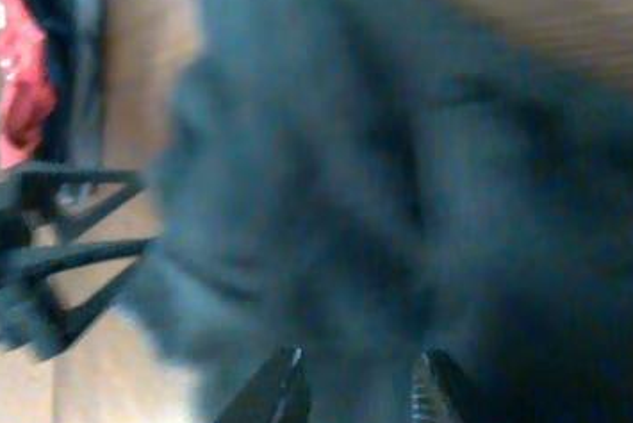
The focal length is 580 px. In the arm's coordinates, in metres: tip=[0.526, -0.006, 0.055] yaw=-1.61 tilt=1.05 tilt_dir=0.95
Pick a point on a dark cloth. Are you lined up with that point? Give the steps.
Dark cloth: at (542, 256)
Where the gripper would land if lowered vertically: (531, 342)
Offset right in the picture ~ 0.002 m
Offset up in the picture ~ 0.018 m
Picture right, in the arm's axes = (cos(yaw), sin(yaw)) = (cos(-1.61), sin(-1.61)) = (-0.039, -0.999)
Picture up, in the arm's axes = (-sin(yaw), cos(yaw)) = (0.999, -0.039)
Move = offset right * picture right + offset up * picture up = 0.002 * (-0.039, -0.999) + 0.018 * (0.999, -0.039) = (0.018, -0.003) m
Target = tip + move = (0.526, -0.006) + (0.018, -0.003) = (0.544, -0.009) m
Length of the move = sqrt(0.018**2 + (-0.003)**2) = 0.018 m
Lined up (within 0.02 m)? 0.018 < 0.02, so yes
